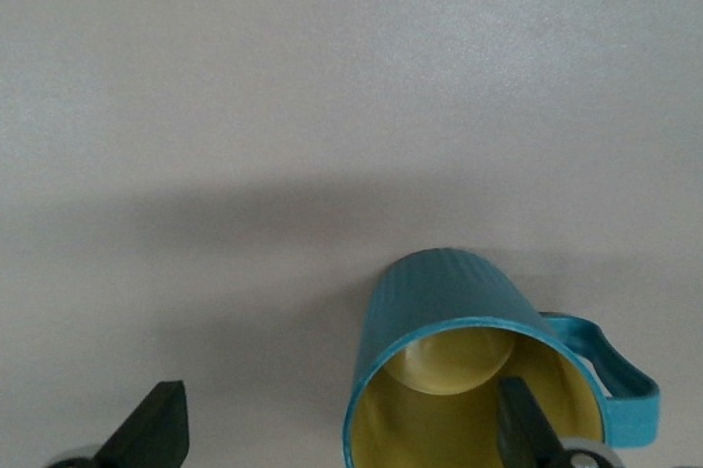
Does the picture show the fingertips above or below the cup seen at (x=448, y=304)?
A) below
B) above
A) below
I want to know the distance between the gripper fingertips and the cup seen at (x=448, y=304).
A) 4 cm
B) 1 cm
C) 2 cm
A) 4 cm
